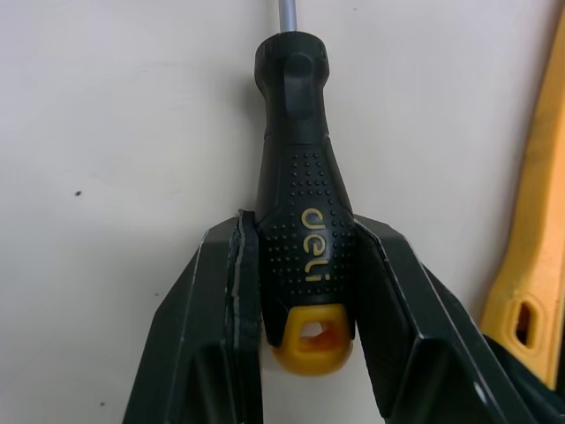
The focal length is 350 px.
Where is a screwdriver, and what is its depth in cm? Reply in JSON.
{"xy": [305, 223], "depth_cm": 8.1}
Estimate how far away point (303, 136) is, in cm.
9.0
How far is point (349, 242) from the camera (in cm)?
8.2
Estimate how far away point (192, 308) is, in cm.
6.0
